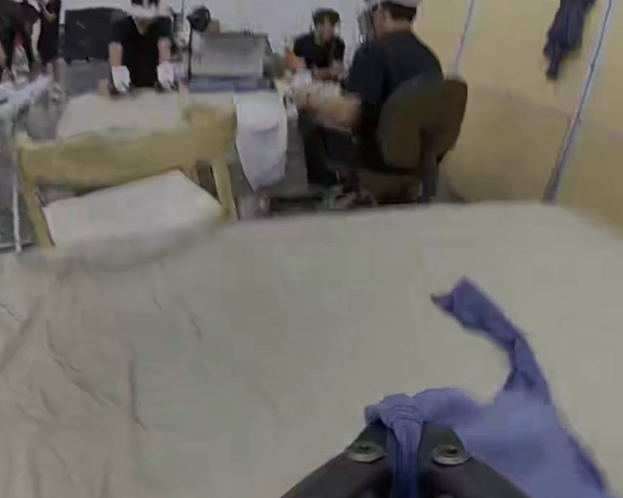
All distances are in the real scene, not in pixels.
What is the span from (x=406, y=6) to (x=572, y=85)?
0.844 meters

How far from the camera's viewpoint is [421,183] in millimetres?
1599

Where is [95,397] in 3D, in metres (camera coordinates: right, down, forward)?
(-0.301, 0.194, 0.498)

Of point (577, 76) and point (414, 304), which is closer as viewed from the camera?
point (414, 304)

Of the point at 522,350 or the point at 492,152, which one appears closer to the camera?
the point at 522,350

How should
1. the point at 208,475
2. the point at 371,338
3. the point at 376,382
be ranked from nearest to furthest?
the point at 208,475 → the point at 376,382 → the point at 371,338

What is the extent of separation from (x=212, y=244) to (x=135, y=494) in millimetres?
541

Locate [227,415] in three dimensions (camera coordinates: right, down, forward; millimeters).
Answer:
(-114, 208, 496)

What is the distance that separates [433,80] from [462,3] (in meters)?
1.314

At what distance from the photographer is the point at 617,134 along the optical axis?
51.55 inches

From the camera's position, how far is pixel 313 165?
1.924 m

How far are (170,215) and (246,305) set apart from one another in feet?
1.521

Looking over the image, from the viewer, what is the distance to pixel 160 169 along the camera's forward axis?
0.789 meters

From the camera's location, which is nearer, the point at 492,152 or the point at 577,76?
the point at 577,76

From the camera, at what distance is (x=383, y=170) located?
5.077 ft

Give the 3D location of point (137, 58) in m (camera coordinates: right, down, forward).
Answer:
(-1.201, -1.206, 2.424)

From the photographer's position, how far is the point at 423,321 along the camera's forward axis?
2.191 feet

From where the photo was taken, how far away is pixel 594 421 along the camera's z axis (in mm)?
460

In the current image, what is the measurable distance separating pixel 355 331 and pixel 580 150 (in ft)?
4.920

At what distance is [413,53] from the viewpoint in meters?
1.383

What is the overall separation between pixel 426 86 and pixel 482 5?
1.227 metres

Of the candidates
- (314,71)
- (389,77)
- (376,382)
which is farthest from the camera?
(314,71)

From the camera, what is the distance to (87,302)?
665 millimetres
